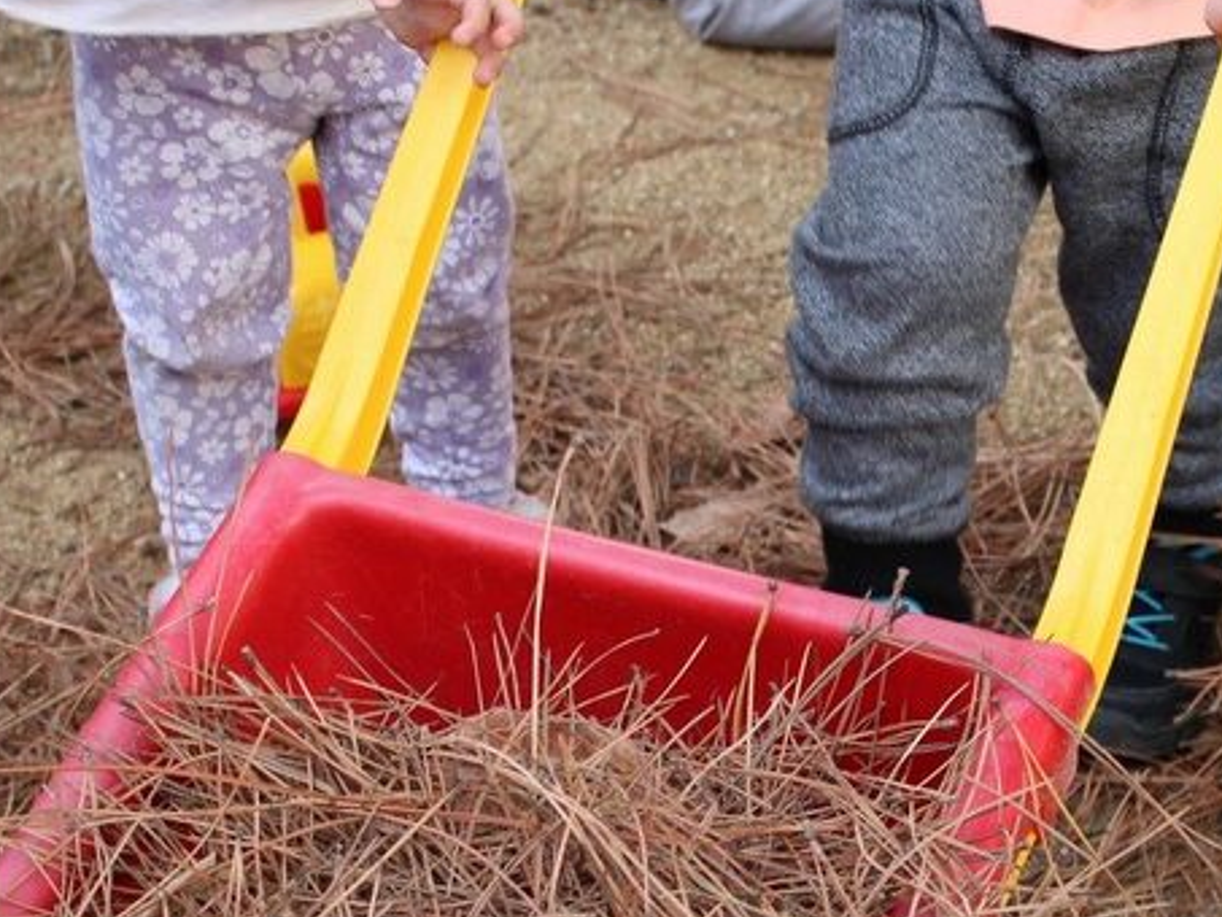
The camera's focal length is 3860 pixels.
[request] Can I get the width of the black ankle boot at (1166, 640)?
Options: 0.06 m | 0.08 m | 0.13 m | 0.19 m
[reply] 0.06 m
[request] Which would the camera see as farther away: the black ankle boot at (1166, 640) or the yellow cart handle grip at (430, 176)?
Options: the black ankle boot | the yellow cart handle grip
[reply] the black ankle boot
